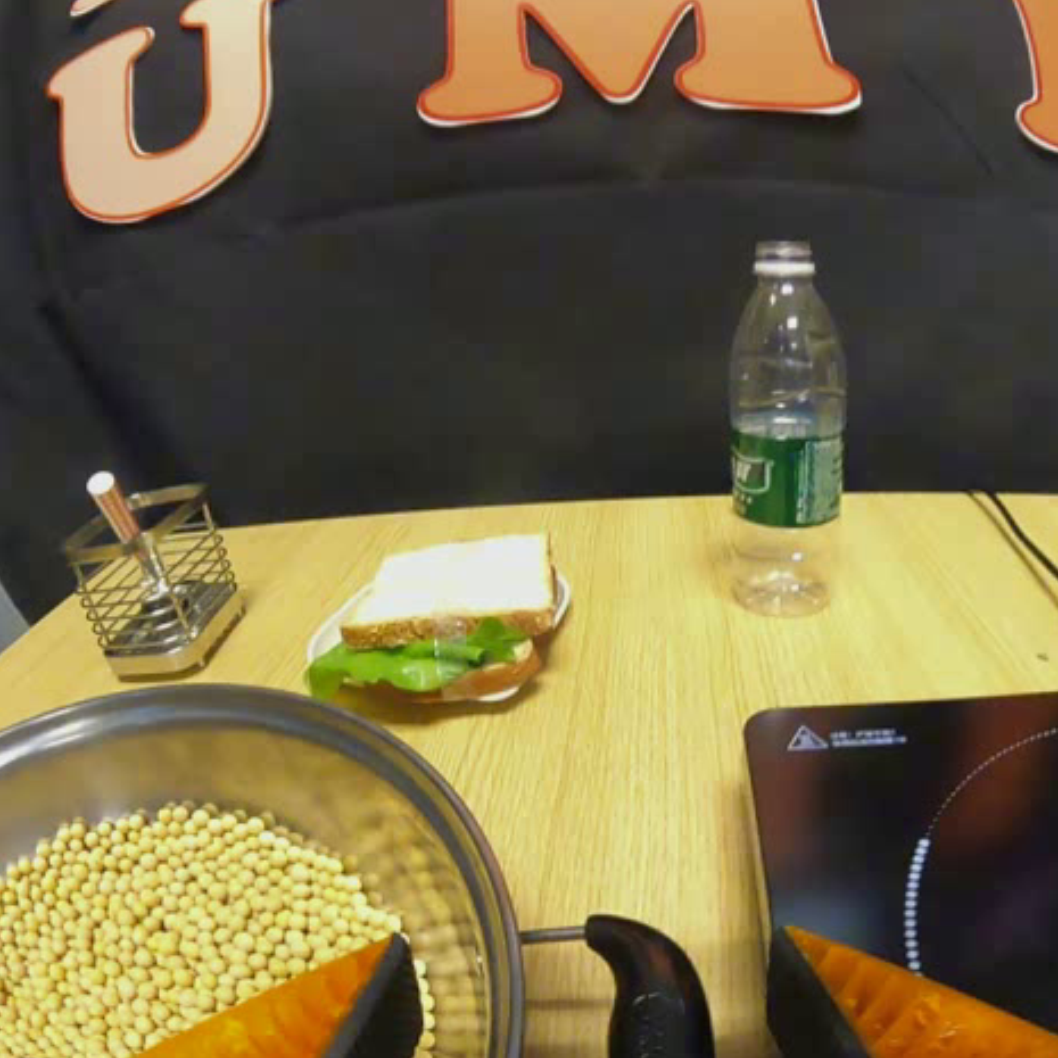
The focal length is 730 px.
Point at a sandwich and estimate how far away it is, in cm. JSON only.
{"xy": [449, 620], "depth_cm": 35.7}
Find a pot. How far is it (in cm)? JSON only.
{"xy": [176, 745], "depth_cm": 24.0}
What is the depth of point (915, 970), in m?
0.149
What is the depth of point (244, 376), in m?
0.596
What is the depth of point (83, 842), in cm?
22.7
